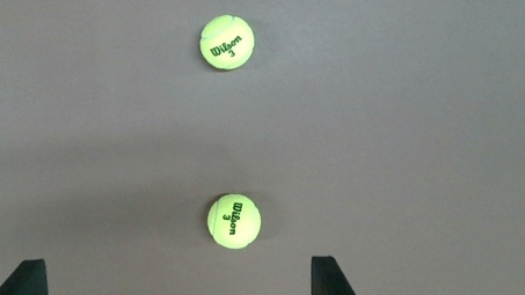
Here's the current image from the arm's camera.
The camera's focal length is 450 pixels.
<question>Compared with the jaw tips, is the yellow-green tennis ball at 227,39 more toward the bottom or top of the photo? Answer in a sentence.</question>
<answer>The yellow-green tennis ball at 227,39 is nearer the top of the photo than the jaw tips.</answer>
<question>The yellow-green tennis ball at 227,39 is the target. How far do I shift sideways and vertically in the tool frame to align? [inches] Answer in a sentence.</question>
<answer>It's 1.4 inches right and 3.6 inches up.</answer>
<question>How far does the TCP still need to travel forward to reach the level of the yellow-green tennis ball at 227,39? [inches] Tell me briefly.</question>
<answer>Something like 15.4 inches.</answer>
